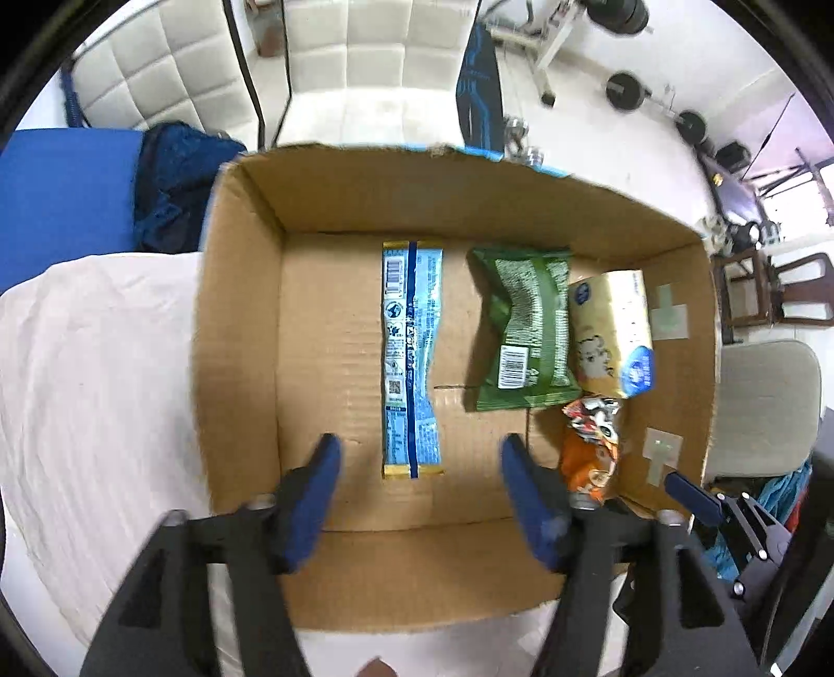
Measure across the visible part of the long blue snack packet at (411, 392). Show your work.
Actual size ≈ 18.0 cm
Edge pixels: (411, 241), (412, 478)
Size in the image = √((412 - 411)² + (478 - 241)²) = 237 px
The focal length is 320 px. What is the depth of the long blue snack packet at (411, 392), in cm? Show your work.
Distance from the camera = focal length · actual size / size in the image = 320 · 18.0 / 237 = 24.3 cm
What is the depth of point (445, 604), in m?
0.14
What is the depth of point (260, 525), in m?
0.06
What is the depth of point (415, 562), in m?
0.19
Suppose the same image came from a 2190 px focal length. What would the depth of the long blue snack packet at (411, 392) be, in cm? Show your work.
Distance from the camera = focal length · actual size / size in the image = 2190 · 18.0 / 237 = 166.3 cm
